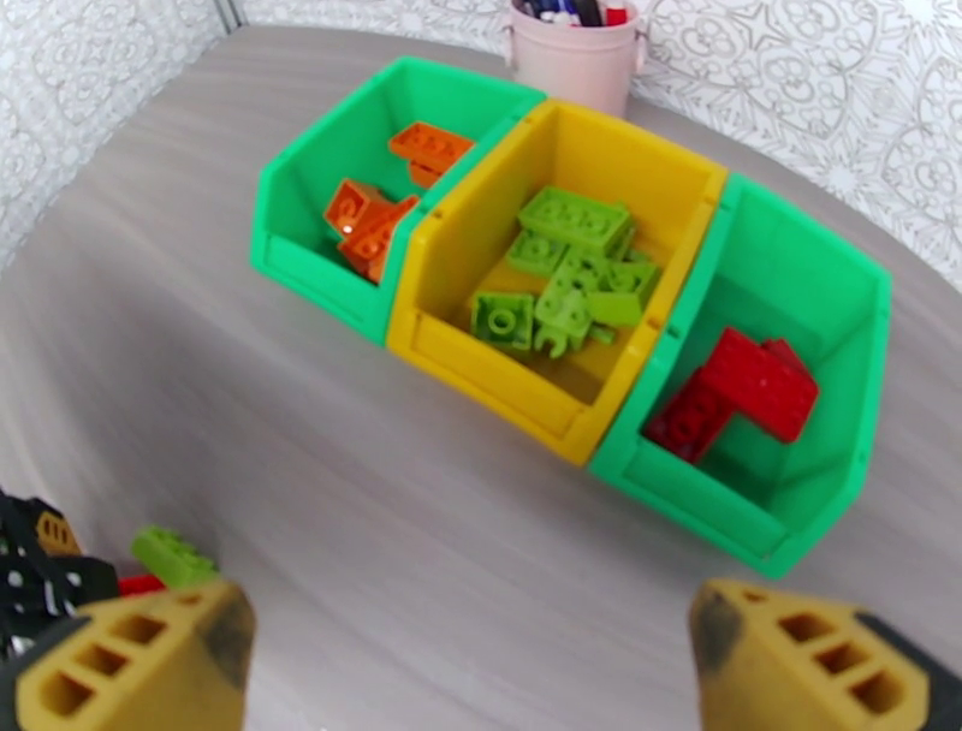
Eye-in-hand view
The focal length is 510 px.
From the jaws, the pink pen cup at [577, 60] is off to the right as seen in the photo.
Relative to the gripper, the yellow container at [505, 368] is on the right.
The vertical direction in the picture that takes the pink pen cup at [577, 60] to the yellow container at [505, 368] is down.
